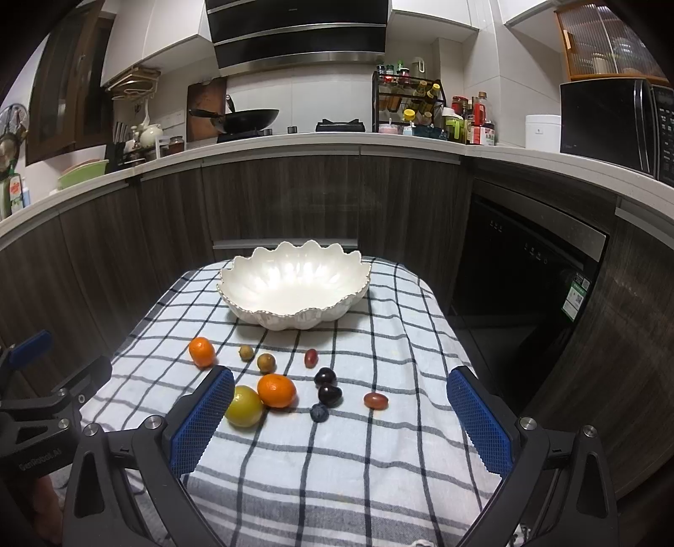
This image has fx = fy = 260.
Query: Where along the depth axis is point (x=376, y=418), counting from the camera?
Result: Maybe 270 mm.
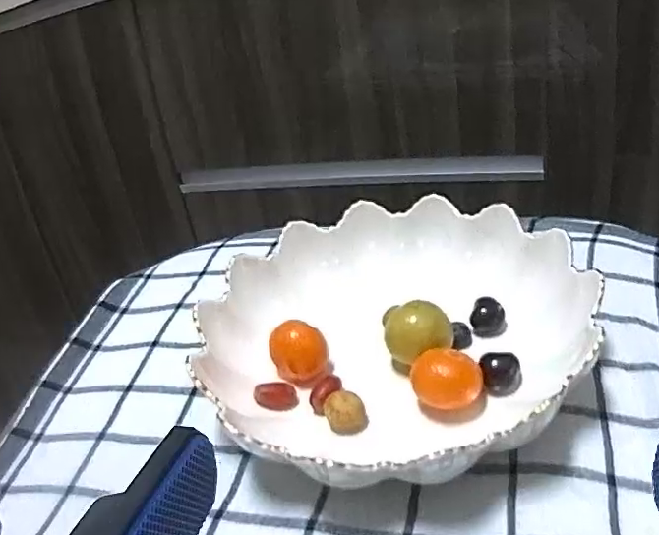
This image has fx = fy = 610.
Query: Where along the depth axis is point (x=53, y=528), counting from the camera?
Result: Maybe 360 mm.
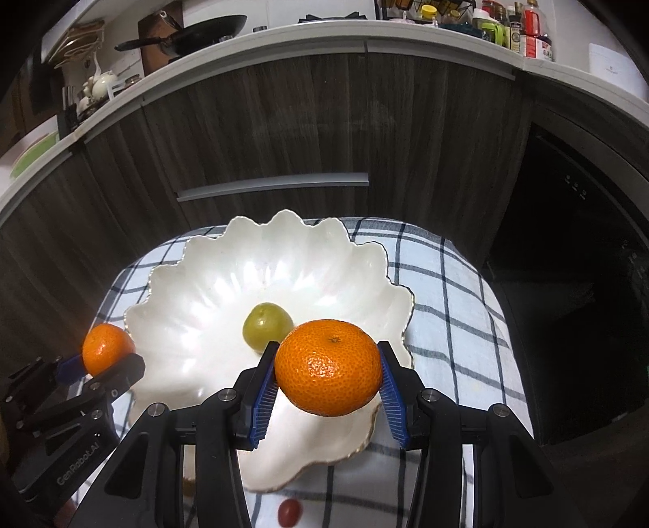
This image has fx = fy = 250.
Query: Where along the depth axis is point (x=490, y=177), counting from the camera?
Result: Maybe 519 mm.
